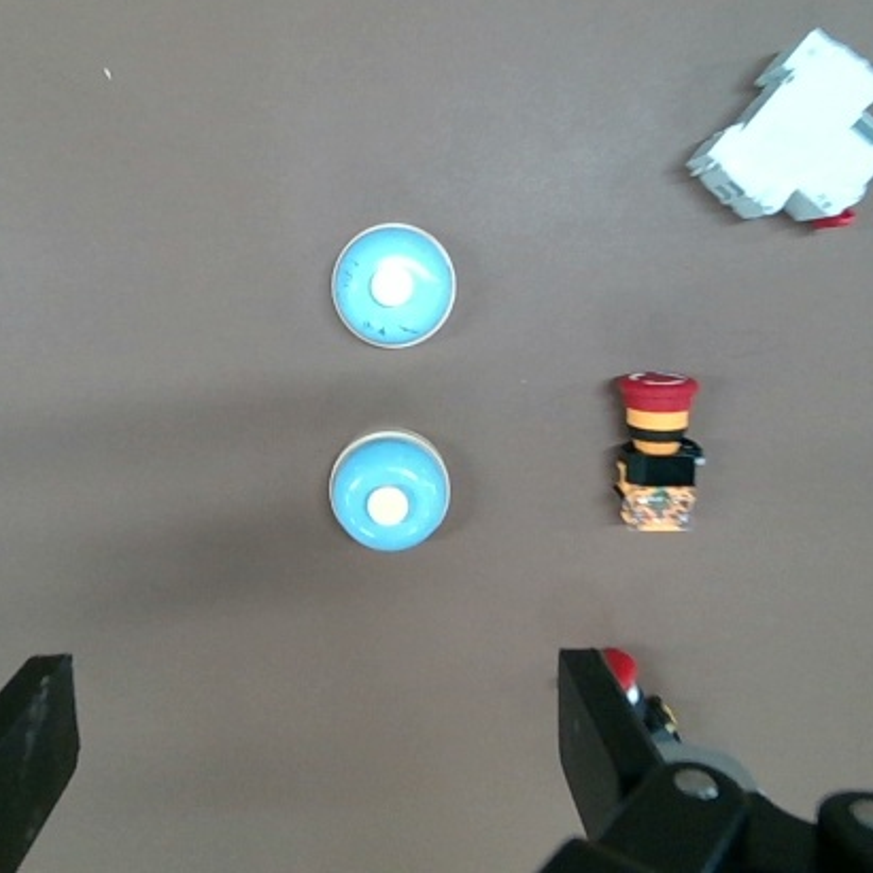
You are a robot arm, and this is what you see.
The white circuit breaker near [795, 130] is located 342 mm from the end effector's fingertips.
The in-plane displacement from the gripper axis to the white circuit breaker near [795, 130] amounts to 209 mm right and 143 mm up.
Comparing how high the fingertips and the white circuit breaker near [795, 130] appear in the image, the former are lower.
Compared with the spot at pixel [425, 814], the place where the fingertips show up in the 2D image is higher.
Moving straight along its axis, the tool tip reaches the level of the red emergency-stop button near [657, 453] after 241 mm.
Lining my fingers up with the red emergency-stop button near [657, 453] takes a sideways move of 155 mm right.
